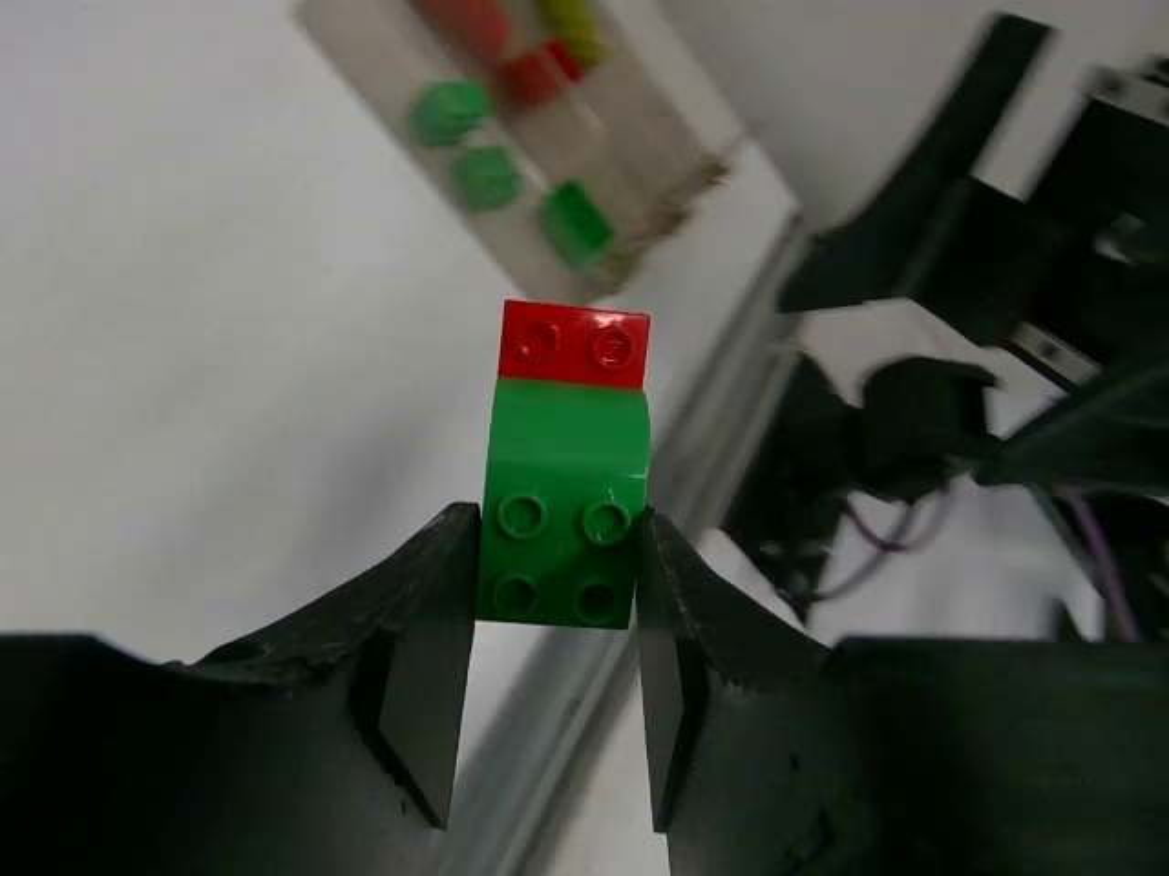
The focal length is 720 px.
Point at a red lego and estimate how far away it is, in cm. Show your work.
Position in the image: (554, 342)
Edges: (501, 337), (645, 352)
Size in the image = √((645 - 501)² + (352 - 337)²) = 145 px
True size ≈ 3.1 cm
Depth = focal length × true size / size in the image = 720 × 3.1 / 145 = 15.4 cm
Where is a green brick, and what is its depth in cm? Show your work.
Position in the image: (570, 446)
Edges: (552, 624), (575, 386)
Size in the image = √((575 - 552)² + (624 - 386)²) = 239 px
True size ≈ 4.9 cm
Depth = focal length × true size / size in the image = 720 × 4.9 / 239 = 14.8 cm
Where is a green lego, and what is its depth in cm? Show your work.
Position in the image: (484, 168)
Edges: (477, 146), (497, 207)
Size in the image = √((497 - 477)² + (207 - 146)²) = 64 px
True size ≈ 3.5 cm
Depth = focal length × true size / size in the image = 720 × 3.5 / 64 = 39.4 cm
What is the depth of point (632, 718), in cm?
40.7
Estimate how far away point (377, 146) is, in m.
0.400
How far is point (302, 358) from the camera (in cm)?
34.3
